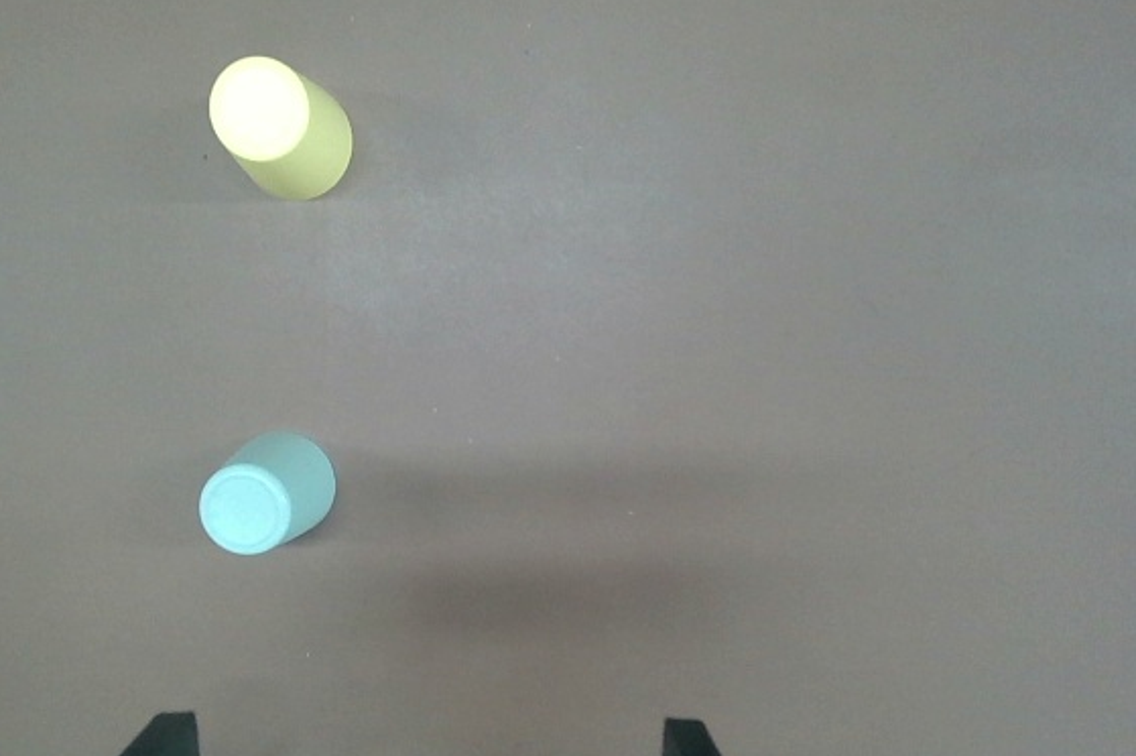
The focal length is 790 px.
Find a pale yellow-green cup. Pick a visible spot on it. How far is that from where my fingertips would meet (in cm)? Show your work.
Where the fingertips would meet: at (439, 736), depth ≈ 16.4 cm
Pale yellow-green cup: at (285, 131), depth ≈ 44.1 cm
Forward = object depth − fingertip depth = 44.1 − 16.4 = 27.7 cm
Right of the fingertips ≈ -10.5 cm
Down from the fingertips ≈ -23.9 cm
Straight-line distance = √(forward² + right² + down²) = √(27.7² + (-10.5)² + (-23.9)²) = 38.1 cm
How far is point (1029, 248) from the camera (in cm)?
52.4
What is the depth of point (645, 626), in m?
0.568
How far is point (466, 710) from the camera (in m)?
0.580
